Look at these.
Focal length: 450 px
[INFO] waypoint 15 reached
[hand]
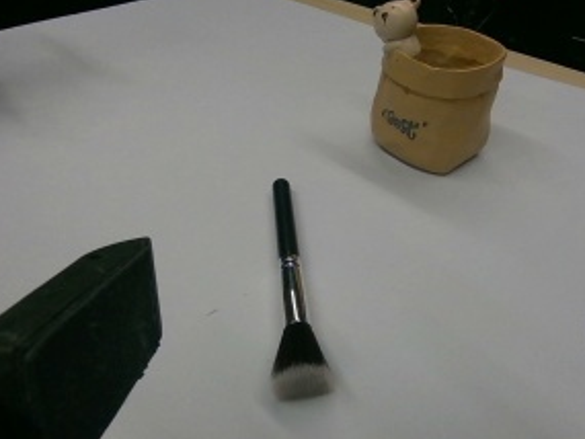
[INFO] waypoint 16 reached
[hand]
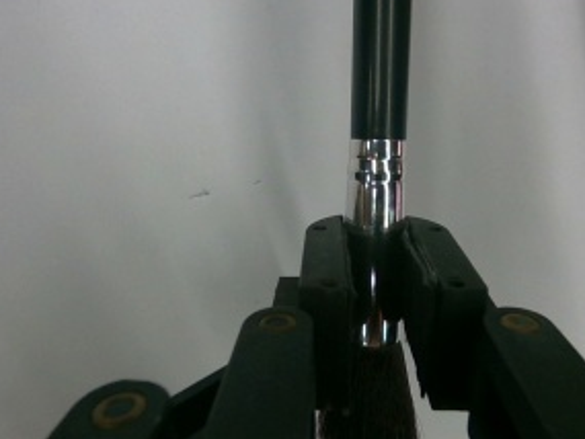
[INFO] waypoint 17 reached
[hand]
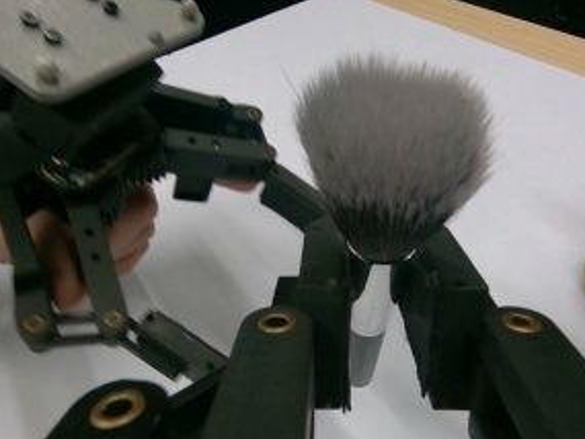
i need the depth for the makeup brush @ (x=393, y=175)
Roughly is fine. 66 millimeters.
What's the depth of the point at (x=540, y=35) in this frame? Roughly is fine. 461 millimeters.
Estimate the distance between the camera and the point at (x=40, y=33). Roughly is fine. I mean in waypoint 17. 127 millimeters.
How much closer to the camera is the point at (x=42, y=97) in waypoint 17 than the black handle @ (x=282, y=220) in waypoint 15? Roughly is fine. 144 millimeters.
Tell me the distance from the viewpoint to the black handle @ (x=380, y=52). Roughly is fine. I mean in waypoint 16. 85 millimeters.
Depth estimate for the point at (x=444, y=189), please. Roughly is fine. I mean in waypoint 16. 154 millimeters.
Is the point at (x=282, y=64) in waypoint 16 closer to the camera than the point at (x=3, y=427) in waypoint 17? Yes.
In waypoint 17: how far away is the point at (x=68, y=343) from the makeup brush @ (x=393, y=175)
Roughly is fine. 133 millimeters.
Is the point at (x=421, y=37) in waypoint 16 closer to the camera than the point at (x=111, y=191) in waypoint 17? Yes.
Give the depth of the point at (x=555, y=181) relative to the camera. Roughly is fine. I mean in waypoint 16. 155 millimeters.
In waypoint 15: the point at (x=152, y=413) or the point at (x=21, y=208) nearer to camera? The point at (x=152, y=413).
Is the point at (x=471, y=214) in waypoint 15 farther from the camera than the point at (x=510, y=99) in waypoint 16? Yes.
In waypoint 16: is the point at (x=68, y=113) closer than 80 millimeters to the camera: No.
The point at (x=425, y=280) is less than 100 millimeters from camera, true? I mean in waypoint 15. No.
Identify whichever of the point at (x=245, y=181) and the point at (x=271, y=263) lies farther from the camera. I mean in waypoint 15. The point at (x=245, y=181).
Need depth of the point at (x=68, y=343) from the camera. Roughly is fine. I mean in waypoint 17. 153 millimeters.
